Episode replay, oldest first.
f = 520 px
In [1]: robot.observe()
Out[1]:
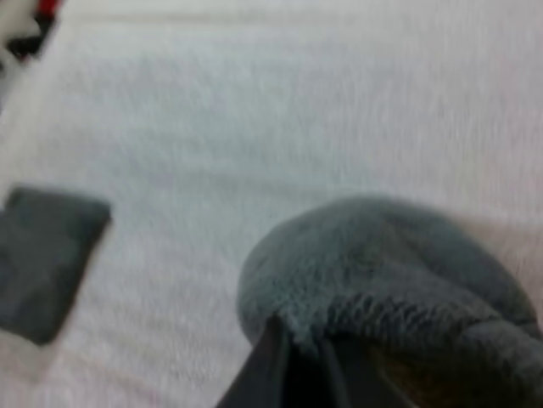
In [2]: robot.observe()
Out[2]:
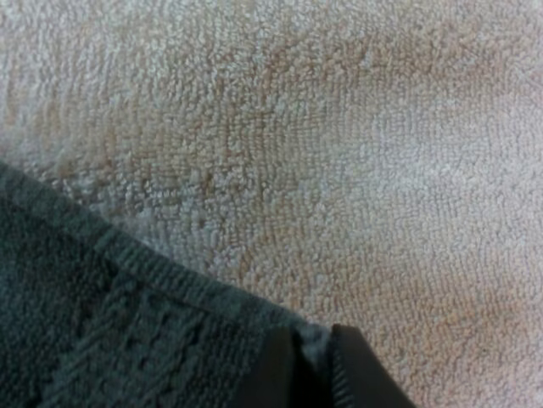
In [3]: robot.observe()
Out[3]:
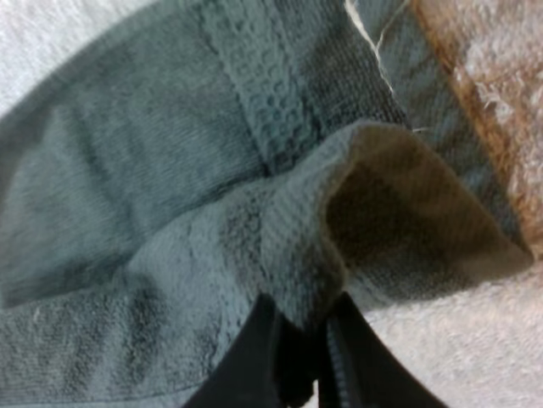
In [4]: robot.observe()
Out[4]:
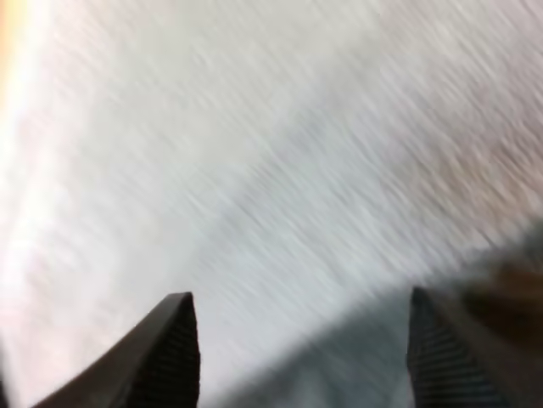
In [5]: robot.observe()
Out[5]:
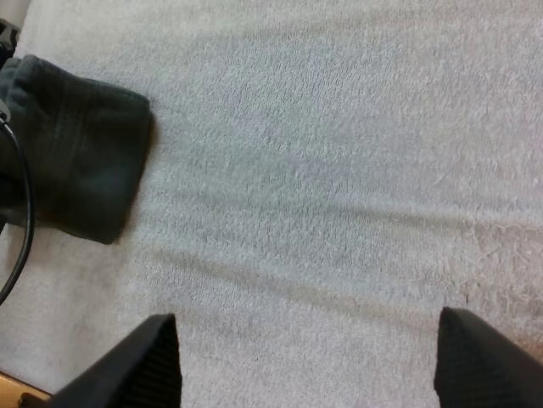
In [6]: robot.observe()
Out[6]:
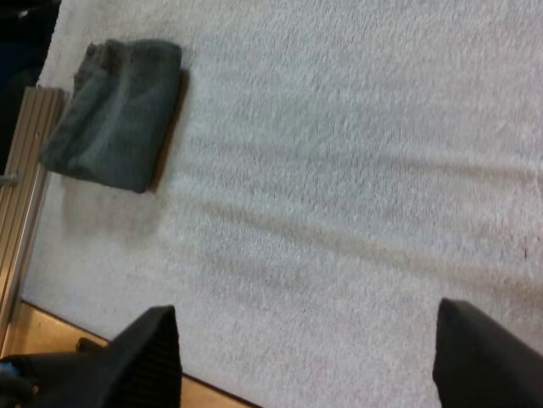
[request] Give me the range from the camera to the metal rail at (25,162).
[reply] 0.658 metres
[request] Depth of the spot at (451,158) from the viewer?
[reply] 0.360 metres
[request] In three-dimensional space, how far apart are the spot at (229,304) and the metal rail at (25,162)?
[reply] 0.372 metres
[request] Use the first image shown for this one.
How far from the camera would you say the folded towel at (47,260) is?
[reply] 0.495 metres
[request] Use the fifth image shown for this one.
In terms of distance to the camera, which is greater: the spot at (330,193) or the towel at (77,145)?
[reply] The towel at (77,145)
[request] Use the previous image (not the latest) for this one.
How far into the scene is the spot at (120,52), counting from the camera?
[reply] 0.571 metres
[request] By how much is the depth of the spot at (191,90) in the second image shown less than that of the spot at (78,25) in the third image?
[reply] 0.076 metres
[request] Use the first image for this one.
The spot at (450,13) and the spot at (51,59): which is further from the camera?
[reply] The spot at (51,59)
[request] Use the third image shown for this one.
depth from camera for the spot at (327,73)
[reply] 0.135 metres
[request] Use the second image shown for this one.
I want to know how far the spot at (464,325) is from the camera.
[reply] 0.178 metres
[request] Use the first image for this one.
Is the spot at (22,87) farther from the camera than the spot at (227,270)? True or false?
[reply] True
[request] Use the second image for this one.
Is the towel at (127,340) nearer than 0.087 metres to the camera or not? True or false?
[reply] False
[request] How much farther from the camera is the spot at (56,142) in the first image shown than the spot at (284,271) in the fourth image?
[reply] 0.343 metres
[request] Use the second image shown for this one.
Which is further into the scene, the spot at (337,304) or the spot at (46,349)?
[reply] The spot at (337,304)
